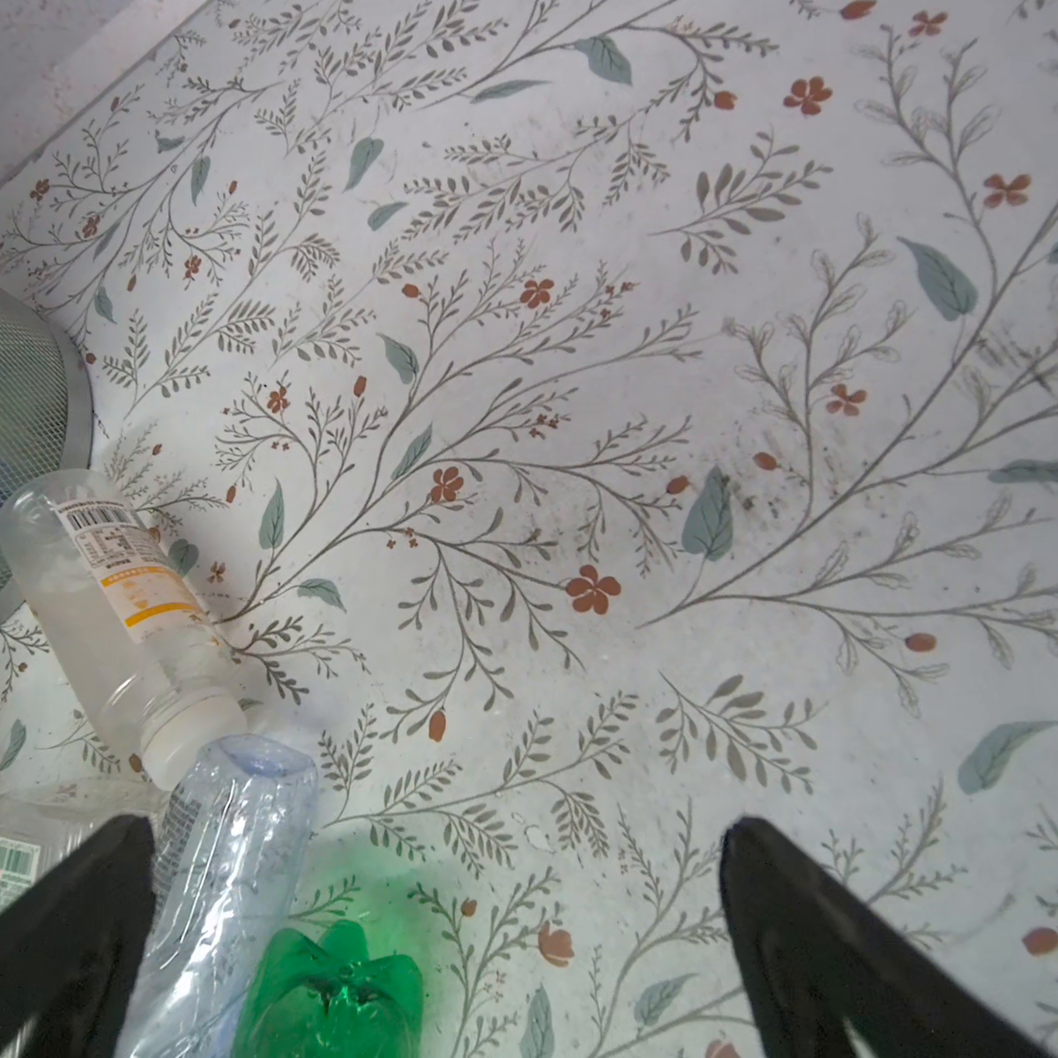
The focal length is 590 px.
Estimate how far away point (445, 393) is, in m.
0.271
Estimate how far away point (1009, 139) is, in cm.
21.0
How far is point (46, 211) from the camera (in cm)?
42.0
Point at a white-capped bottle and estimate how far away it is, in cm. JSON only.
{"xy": [121, 614], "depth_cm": 24.1}
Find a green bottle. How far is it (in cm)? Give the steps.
Location: (332, 1001)
Opposite edges: (249, 989), (422, 989)
Apparent size = 422 − 249 = 173 px
Real size ≈ 5.7 cm
Depth = focal length × real size / apparent size = 590 × 5.7 / 173 = 19.4 cm
